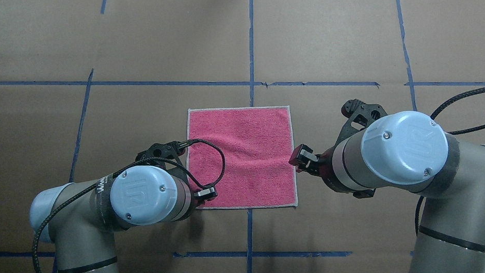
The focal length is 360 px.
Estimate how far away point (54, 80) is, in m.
0.90
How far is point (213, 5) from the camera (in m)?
0.98
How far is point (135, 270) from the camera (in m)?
0.74
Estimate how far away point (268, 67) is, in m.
0.92
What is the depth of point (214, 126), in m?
0.85
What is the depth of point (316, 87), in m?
0.90
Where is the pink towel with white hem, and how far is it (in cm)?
(243, 153), 82.9 cm
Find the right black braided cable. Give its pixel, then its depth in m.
(459, 97), 0.917 m
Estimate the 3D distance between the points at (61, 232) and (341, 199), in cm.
54.8
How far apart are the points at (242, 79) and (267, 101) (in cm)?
8.5
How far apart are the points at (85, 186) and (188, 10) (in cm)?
63.2
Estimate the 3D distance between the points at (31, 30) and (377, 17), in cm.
91.7
